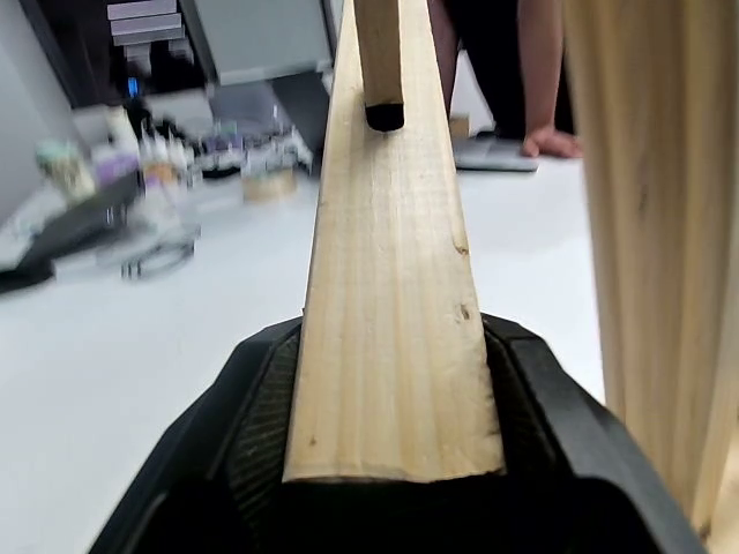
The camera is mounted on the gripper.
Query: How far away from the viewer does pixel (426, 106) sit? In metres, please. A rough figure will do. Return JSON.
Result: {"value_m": 0.11}
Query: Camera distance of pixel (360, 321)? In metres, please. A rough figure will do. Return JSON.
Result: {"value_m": 0.08}
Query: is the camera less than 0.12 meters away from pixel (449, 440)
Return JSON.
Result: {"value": true}
